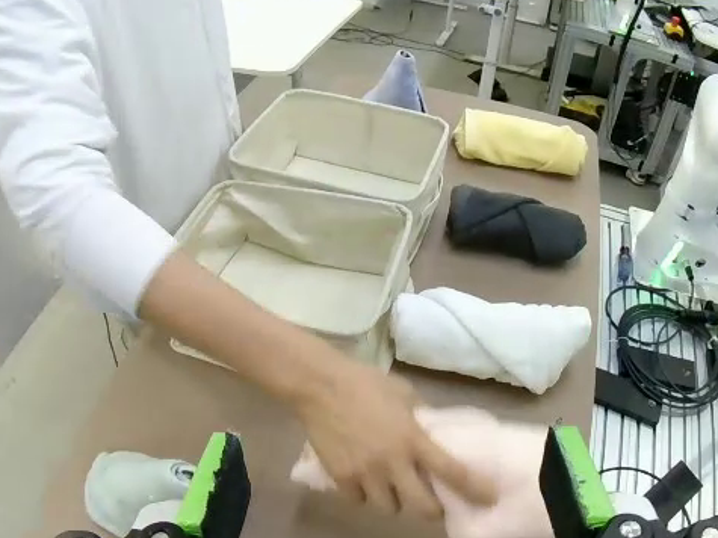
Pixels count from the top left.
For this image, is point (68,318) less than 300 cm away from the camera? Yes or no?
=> Yes.
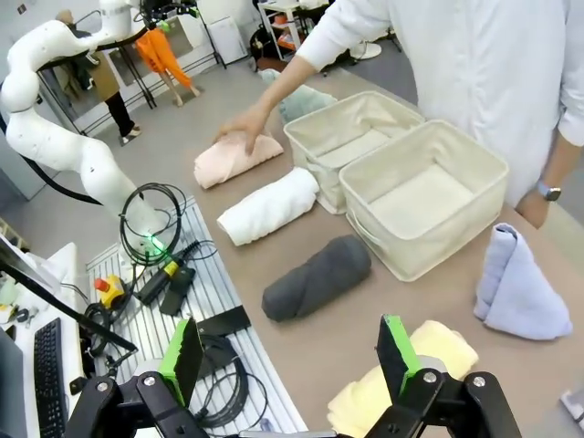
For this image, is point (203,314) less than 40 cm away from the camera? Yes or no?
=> No.
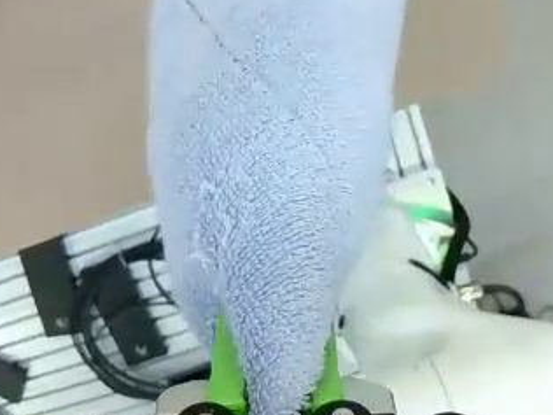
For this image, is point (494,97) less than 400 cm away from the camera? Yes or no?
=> Yes.
